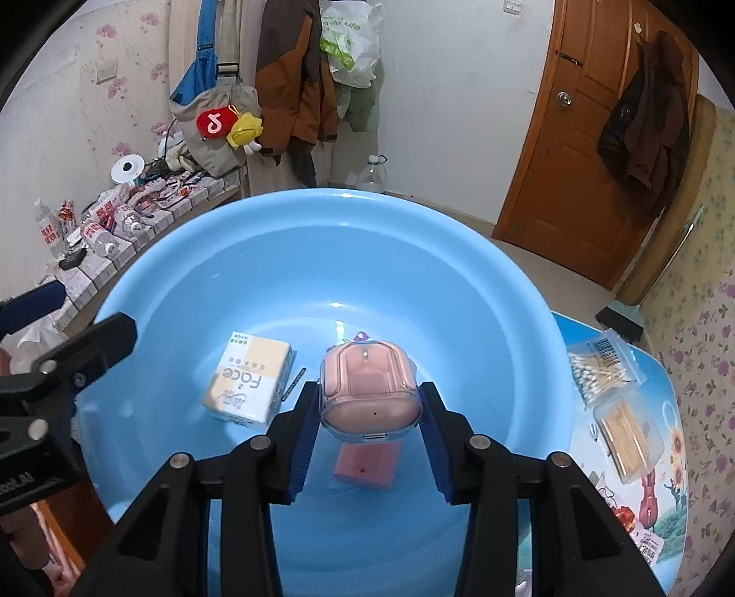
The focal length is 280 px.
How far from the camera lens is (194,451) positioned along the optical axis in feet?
0.443

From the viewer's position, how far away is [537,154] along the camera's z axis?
1.027 meters

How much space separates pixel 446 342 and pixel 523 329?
0.211ft

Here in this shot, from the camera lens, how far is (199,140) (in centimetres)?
63.0

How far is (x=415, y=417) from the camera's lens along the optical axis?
103mm

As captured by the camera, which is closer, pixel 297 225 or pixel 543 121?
pixel 297 225

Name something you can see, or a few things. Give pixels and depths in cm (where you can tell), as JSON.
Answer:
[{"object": "clear cover", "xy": [370, 391]}, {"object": "pink block", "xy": [364, 464], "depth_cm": 13.7}, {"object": "light blue plastic basin", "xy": [321, 239], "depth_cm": 21.7}, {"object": "tissue pack", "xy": [250, 378], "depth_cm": 17.2}]

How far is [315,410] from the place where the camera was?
99 mm

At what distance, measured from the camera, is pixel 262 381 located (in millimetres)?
173

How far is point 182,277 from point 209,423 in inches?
4.03

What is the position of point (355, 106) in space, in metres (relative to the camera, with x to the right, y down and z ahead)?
(-0.052, -0.891, 0.960)

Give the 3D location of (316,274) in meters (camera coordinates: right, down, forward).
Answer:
(-0.042, -0.033, 0.228)

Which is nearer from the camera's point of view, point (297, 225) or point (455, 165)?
point (297, 225)

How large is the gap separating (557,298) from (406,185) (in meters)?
1.013

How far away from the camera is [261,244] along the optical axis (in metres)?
0.204

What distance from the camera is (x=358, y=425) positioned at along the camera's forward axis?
3.97 inches

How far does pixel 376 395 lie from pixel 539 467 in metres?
0.064

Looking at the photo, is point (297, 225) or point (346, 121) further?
point (346, 121)
